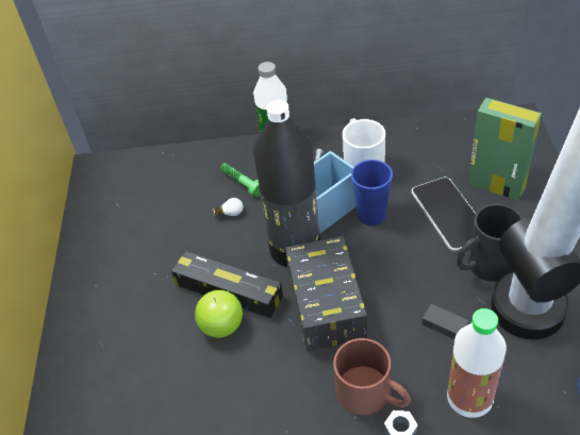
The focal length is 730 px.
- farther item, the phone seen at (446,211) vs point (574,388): The phone seen at (446,211)
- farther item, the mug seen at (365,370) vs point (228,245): Point (228,245)
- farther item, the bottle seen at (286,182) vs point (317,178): Point (317,178)
